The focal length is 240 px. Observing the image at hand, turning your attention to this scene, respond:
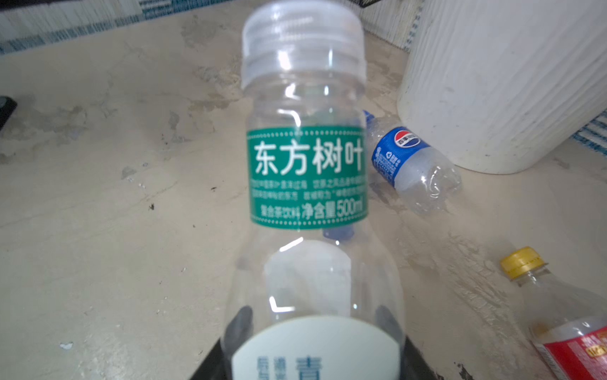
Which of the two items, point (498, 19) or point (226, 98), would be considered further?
point (226, 98)

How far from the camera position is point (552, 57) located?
195 millimetres

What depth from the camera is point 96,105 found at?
0.361 m

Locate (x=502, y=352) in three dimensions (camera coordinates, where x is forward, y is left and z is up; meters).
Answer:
(0.198, -0.171, -0.130)

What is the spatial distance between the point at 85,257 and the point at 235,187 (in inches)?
5.90

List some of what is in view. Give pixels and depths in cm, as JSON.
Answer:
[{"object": "bottle", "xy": [308, 172], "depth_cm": 6.5}, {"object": "bin", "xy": [510, 73], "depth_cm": 21.7}]

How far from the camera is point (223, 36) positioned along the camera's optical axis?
49.6 centimetres

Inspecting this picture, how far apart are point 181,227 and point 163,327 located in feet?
0.286

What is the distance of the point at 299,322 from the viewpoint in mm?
60

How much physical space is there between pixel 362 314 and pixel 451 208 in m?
0.270

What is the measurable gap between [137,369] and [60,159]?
258 mm

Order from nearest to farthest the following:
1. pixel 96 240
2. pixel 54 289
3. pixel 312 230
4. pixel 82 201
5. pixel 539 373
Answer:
pixel 312 230
pixel 539 373
pixel 54 289
pixel 96 240
pixel 82 201

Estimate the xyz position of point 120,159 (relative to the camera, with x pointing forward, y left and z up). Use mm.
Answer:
(305, 224, 34)

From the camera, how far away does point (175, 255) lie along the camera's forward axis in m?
0.239

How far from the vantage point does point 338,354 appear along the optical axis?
5.9cm

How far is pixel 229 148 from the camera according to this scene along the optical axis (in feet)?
1.052

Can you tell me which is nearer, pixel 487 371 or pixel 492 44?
pixel 487 371

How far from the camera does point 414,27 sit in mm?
483
